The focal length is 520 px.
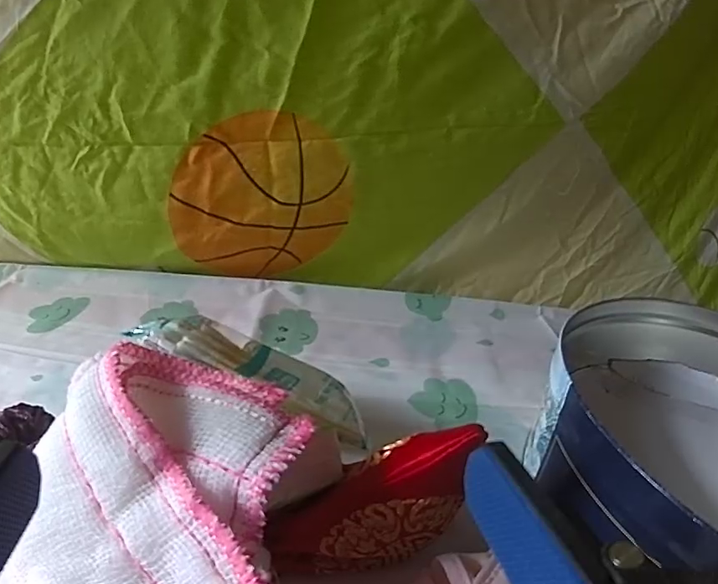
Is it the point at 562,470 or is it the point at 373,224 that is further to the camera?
the point at 373,224

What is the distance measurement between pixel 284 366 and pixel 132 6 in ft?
0.951

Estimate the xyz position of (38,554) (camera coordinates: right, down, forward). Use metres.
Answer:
(-0.102, 0.089, 0.129)

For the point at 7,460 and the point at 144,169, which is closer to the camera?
the point at 7,460

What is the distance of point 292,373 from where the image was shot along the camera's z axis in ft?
0.795

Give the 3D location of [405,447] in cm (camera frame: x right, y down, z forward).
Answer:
(1.9, 5.6, 18.3)

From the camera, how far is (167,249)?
41.5 centimetres

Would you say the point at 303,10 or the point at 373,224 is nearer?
the point at 303,10

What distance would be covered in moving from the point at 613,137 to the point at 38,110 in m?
0.490

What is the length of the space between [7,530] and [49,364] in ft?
0.835

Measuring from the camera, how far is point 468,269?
45.5cm

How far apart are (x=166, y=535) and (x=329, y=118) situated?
0.310 metres

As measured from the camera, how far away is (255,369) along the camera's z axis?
0.758 ft

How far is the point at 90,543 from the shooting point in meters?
0.133

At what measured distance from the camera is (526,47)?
13.83 inches

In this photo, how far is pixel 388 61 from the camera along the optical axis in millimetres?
349

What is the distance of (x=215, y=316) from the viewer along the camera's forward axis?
0.386 meters
